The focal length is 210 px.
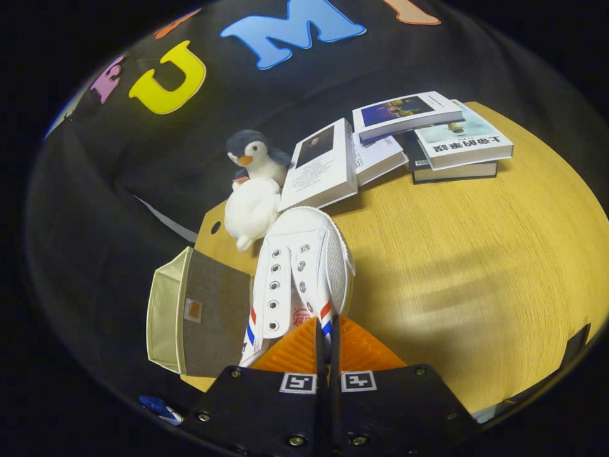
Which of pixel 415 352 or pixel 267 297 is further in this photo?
pixel 415 352

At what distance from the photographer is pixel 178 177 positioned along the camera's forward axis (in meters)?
0.765

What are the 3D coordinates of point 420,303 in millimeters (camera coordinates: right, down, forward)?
(151, 114, 228)

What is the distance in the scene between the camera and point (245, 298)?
40.1 centimetres

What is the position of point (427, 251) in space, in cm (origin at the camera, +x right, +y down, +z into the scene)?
(17.6, 3.7, 26.2)

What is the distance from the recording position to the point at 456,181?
0.286 m

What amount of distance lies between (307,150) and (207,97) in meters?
0.429

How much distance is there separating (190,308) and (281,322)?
0.755 feet

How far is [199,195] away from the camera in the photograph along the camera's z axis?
0.854 metres

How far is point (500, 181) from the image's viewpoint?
22.9cm

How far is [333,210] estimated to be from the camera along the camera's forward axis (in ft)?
1.364

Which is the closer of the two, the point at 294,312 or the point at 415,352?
the point at 294,312

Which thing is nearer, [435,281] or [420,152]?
[435,281]

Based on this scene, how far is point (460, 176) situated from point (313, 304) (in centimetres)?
34.4

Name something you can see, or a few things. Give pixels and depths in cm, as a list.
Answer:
- white plush (252,212): 43.1 cm
- wooden table (474,266): 20.5 cm
- white canvas shoe (302,266): 15.2 cm
- penguin plush (257,157): 45.7 cm
- open book (325,166): 37.7 cm
- storage box (214,304): 32.0 cm

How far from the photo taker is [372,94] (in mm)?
472

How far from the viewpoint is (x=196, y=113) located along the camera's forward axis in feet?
1.760

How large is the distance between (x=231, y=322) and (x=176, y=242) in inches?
34.03
